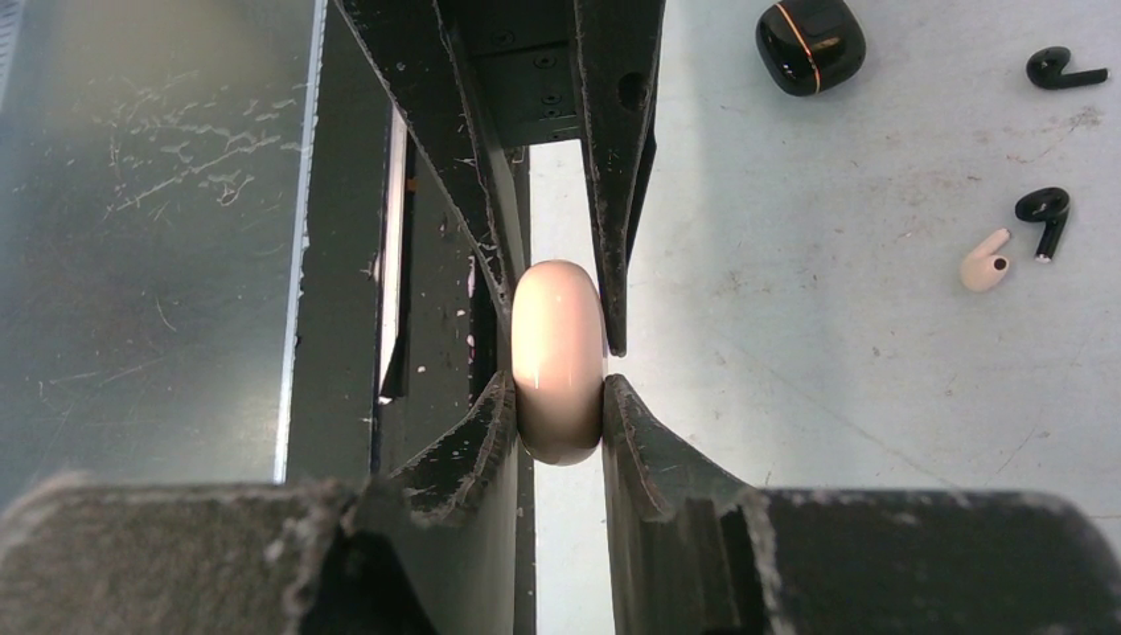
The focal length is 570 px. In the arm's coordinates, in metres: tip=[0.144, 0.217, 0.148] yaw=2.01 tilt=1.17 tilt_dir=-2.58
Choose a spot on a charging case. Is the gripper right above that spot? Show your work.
Charging case: pixel (559, 357)
Spot straight below the gripper: (562, 386)
Offset right in the image ~ 0.005 m
Offset up in the image ~ 0.003 m
Image right, in the arm's axes = (cos(yaw), sin(yaw)) = (cos(2.01), sin(2.01)) = (-0.425, 0.905)
Image up, in the arm's axes = (-sin(yaw), cos(yaw)) = (-0.905, -0.425)
Move = offset right * image right + offset up * image up = 0.005 * (-0.425, 0.905) + 0.003 * (-0.905, -0.425) = (-0.005, 0.003) m
Goal = tip + move = (0.144, 0.217) + (-0.005, 0.003) = (0.139, 0.220) m
Distance to move = sqrt((-0.005)**2 + 0.003**2) = 0.006 m
Lined up (within 0.02 m)? 0.006 < 0.02, so yes
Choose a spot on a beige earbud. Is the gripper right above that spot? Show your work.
Beige earbud: pixel (986, 261)
Spot straight below the gripper: (562, 386)
Offset right in the image ~ 0.151 m
Offset up in the image ~ 0.063 m
Image right, in the arm's axes = (cos(yaw), sin(yaw)) = (cos(2.01), sin(2.01)) = (-0.425, 0.905)
Image up, in the arm's axes = (-sin(yaw), cos(yaw)) = (-0.905, -0.425)
Move = offset right * image right + offset up * image up = 0.151 * (-0.425, 0.905) + 0.063 * (-0.905, -0.425) = (-0.121, 0.110) m
Goal = tip + move = (0.144, 0.217) + (-0.121, 0.110) = (0.023, 0.327) m
Distance to move = sqrt((-0.121)**2 + 0.110**2) = 0.164 m
Lined up (within 0.02 m)? 0.164 >= 0.02, so no
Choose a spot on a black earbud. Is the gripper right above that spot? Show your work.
Black earbud: pixel (1043, 212)
Spot straight below the gripper: (562, 386)
Offset right in the image ~ 0.179 m
Offset up in the image ~ 0.084 m
Image right, in the arm's axes = (cos(yaw), sin(yaw)) = (cos(2.01), sin(2.01)) = (-0.425, 0.905)
Image up, in the arm's axes = (-sin(yaw), cos(yaw)) = (-0.905, -0.425)
Move = offset right * image right + offset up * image up = 0.179 * (-0.425, 0.905) + 0.084 * (-0.905, -0.425) = (-0.152, 0.126) m
Goal = tip + move = (0.144, 0.217) + (-0.152, 0.126) = (-0.008, 0.343) m
Distance to move = sqrt((-0.152)**2 + 0.126**2) = 0.197 m
Lined up (within 0.02 m)? 0.197 >= 0.02, so no
